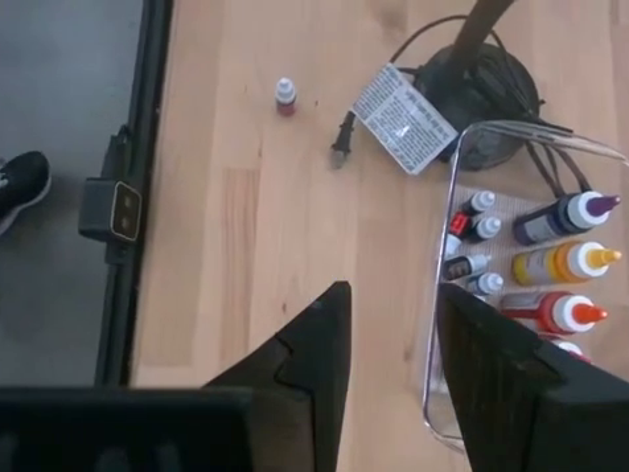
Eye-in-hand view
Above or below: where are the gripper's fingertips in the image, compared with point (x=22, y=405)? Above.
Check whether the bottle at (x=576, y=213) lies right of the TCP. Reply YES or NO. YES.
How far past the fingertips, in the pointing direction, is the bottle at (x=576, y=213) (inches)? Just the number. 8.8
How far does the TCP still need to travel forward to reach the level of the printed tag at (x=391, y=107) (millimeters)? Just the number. 319
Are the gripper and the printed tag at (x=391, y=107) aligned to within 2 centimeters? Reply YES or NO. NO.
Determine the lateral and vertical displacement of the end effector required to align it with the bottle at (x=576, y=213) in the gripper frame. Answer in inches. 6.4 right and 1.7 down
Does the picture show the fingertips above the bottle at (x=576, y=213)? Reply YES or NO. NO.
